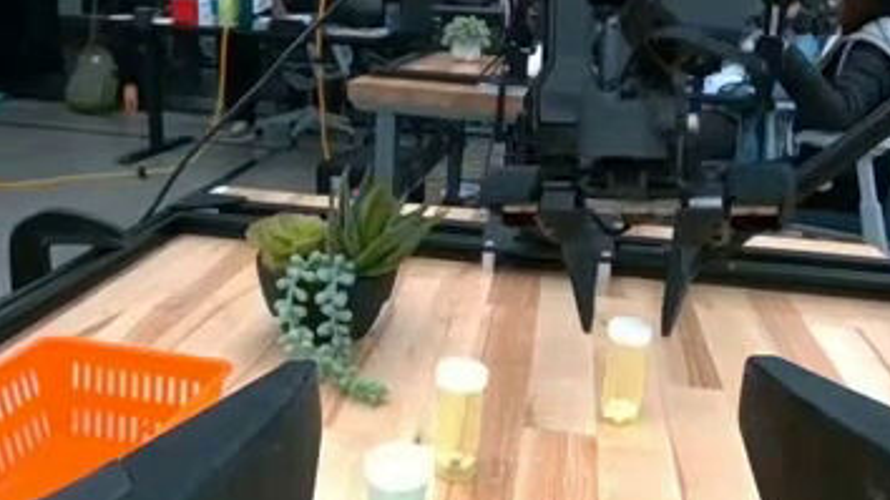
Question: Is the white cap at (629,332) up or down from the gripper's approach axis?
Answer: down

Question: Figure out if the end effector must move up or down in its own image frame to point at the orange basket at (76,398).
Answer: down

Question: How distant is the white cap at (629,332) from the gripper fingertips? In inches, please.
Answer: 16

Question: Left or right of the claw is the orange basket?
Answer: left

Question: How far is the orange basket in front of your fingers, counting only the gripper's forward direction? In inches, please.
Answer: 11

